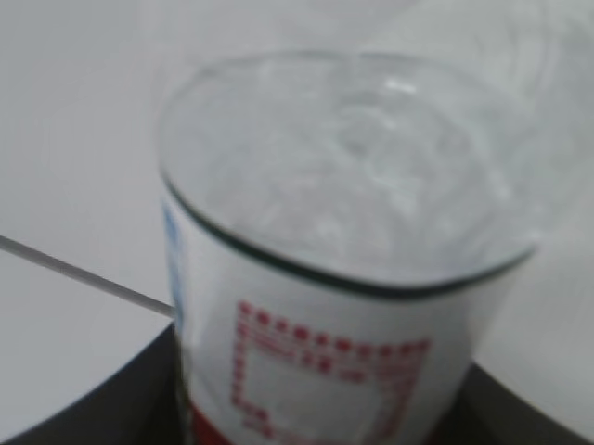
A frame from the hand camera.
**Depth to the spot at <548, 338>, please.
[A] 9.0 centimeters
[B] 40.6 centimeters
[C] 19.2 centimeters**
C

**Please compare the spot at <29, 52> and the spot at <522, 302> and say which is nearer to the camera.
[A] the spot at <29, 52>
[B] the spot at <522, 302>**
B

**depth of the spot at <531, 415>
[A] 7.5 centimeters
[B] 4.4 centimeters**
A

**Range to the spot at <81, 328>?
[A] 14.4 centimeters
[B] 31.5 centimeters**
B

**Report the depth difference of the spot at <86, 116> with respect to the spot at <546, 293>.
[A] 16.9 centimeters
[B] 5.7 centimeters
[C] 9.8 centimeters**
C

**What is the direct line distance between the spot at <522, 302> and the spot at <548, 338>?
[A] 2.2 centimeters
[B] 4.9 centimeters**
A

**Find the distance between the spot at <86, 116> and the spot at <29, 52>.
[A] 49.2 centimeters
[B] 22.7 centimeters
[C] 10.5 centimeters
[D] 4.9 centimeters**
D

